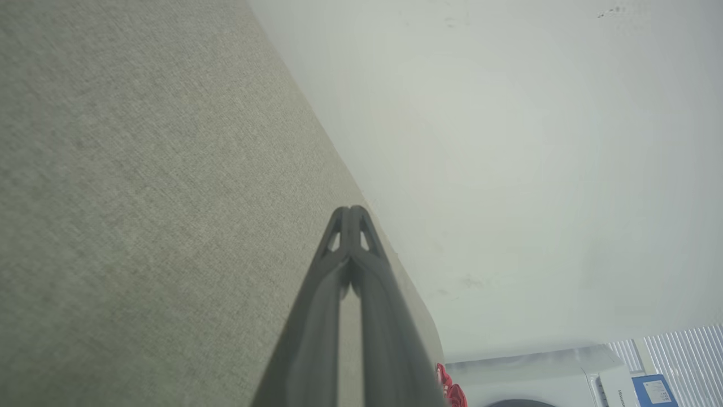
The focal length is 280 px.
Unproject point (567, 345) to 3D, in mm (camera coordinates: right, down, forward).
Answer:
(804, 591, 1043)

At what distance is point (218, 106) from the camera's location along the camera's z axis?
0.222 meters

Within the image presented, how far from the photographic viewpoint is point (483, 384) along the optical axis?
1103 mm

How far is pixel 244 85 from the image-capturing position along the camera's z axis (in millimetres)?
264

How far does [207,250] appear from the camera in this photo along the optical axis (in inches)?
6.96

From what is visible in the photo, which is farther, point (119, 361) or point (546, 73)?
point (546, 73)

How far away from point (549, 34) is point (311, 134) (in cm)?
48.4

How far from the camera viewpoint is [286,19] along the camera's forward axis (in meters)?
0.515

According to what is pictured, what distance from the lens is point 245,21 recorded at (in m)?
0.311

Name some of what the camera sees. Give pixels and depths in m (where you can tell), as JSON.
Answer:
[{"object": "blue box", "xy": [655, 390]}, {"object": "white appliance", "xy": [542, 375], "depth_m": 1.030}]

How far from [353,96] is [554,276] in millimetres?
808

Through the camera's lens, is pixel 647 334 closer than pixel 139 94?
No

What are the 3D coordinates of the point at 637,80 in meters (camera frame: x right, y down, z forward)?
(0.549, -0.227, 0.520)

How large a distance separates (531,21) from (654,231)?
26.98 inches

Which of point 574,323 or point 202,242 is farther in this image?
point 574,323

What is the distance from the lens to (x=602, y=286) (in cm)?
84.7

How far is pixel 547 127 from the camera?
59.1cm

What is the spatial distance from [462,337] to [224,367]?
3.710ft
